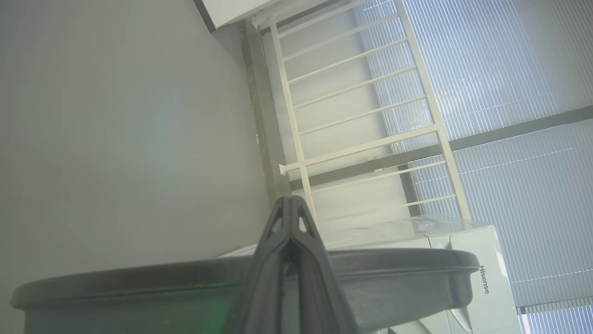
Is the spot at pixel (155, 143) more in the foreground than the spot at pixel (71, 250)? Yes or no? no
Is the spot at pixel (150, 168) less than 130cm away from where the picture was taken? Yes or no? yes
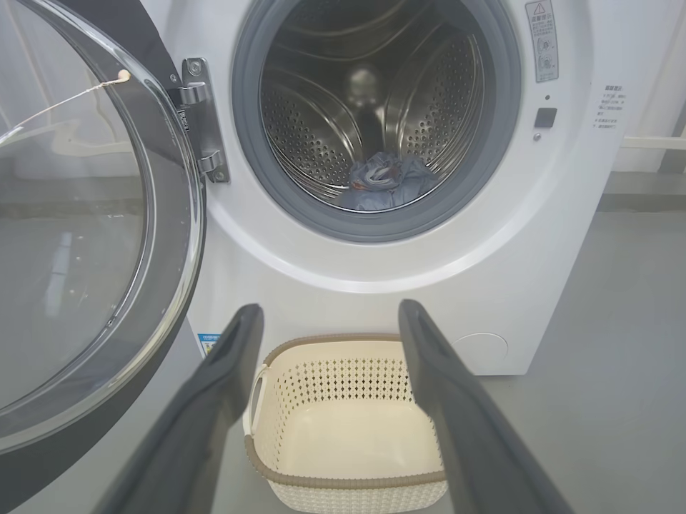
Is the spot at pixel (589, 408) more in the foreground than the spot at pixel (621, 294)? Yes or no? yes
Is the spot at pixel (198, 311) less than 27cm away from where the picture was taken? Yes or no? no
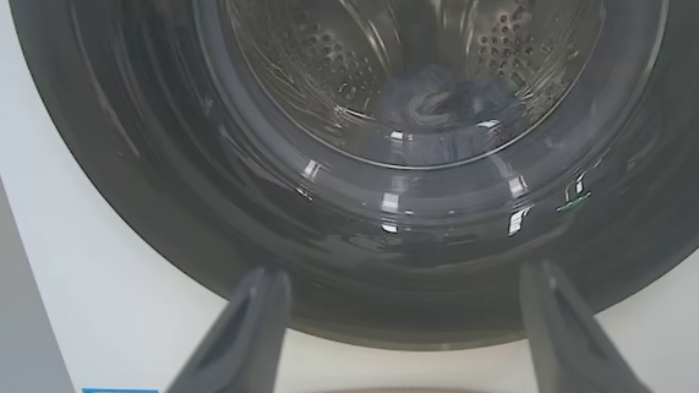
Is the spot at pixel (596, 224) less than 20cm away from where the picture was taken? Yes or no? no
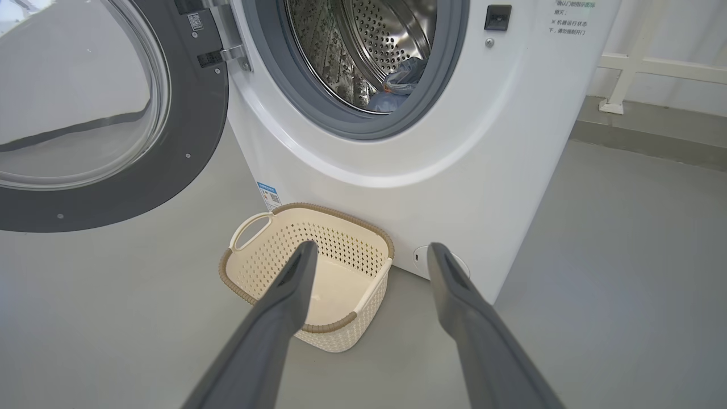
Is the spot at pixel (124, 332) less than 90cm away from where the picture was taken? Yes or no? yes
